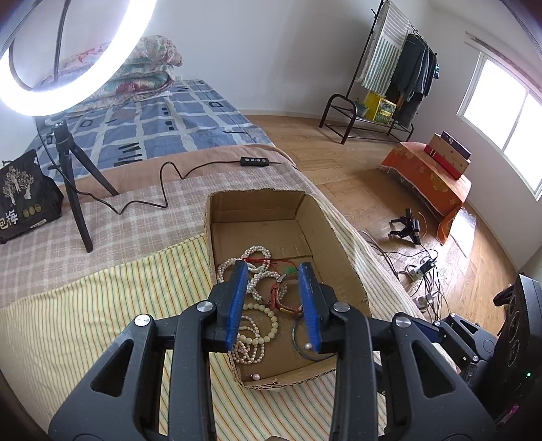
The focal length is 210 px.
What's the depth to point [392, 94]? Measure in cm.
approximately 173.8 centimetres

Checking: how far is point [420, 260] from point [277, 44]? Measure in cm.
approximately 175.5 centimetres

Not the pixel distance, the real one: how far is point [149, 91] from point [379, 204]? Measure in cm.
approximately 138.4 centimetres

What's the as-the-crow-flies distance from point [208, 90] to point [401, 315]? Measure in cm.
approximately 123.1 centimetres

